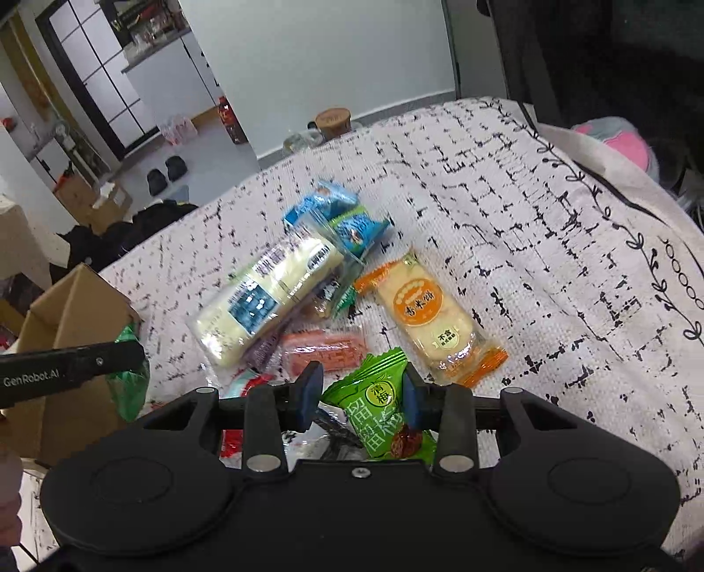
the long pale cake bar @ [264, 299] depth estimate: 21.1 cm
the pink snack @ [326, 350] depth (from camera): 20.2 cm
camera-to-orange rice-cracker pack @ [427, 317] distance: 19.1 cm
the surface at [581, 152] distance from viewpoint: 22.6 cm
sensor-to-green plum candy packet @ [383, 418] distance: 11.9 cm
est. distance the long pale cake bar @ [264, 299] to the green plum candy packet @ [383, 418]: 12.5 cm
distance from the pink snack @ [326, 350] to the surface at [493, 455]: 11.8 cm
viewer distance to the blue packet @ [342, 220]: 26.1 cm
